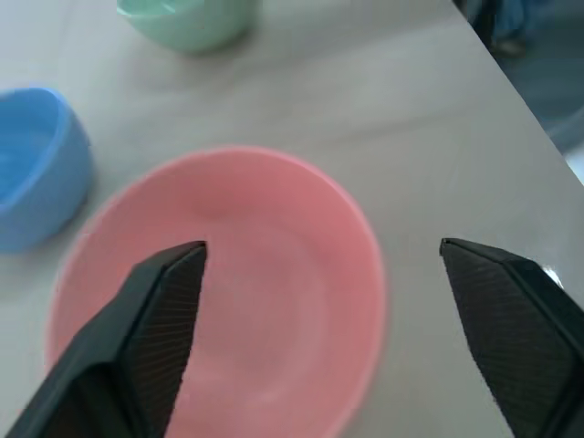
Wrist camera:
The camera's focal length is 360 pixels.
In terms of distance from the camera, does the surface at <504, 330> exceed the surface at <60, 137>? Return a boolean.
False
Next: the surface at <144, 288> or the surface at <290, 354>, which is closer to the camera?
The surface at <144, 288>.
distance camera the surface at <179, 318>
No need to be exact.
3 inches.
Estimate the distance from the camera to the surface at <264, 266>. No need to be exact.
8 inches.
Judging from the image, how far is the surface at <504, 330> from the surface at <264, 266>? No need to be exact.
5 inches.
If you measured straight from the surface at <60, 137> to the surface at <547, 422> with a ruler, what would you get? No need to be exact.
11 inches.
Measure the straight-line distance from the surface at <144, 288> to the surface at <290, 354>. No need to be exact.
5 inches.
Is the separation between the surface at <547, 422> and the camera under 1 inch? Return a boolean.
False
